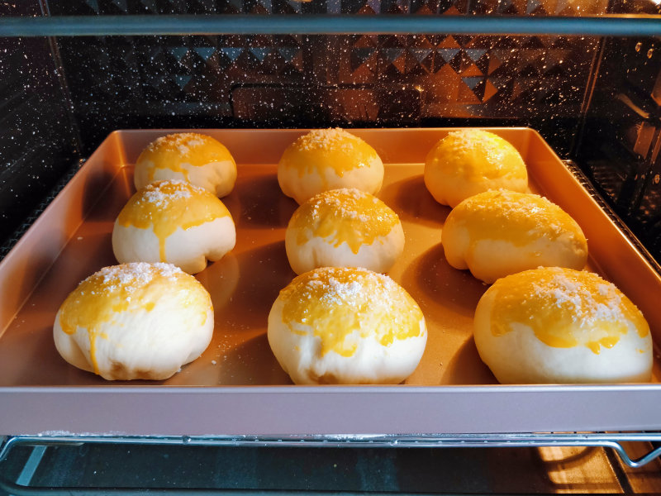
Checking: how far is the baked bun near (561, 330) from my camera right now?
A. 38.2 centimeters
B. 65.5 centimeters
A
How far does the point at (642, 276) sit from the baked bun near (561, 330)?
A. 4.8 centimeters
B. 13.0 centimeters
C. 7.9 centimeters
C
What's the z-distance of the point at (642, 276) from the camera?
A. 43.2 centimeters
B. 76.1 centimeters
A
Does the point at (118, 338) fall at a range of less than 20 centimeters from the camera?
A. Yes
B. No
B
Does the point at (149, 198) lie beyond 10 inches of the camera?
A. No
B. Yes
B
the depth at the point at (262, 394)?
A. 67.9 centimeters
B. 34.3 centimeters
B
